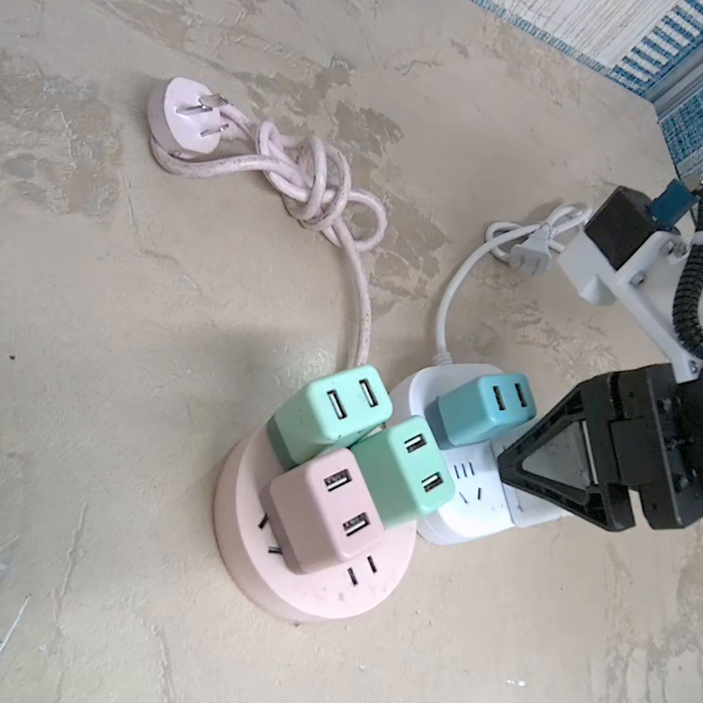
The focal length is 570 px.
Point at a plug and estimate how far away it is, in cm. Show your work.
Position in the image: (342, 404)
Opposite edges: (273, 442), (383, 387)
Apparent span = √((383 - 273)² + (442 - 387)²) = 123 px
Real span ≈ 5.5 cm
Distance = focal length · real span / apparent span = 570 · 5.5 / 123 = 25.5 cm
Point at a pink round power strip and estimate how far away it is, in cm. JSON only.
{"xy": [325, 596], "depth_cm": 26.2}
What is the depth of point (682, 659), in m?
0.45
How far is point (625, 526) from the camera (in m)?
0.26
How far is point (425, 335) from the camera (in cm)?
39.0
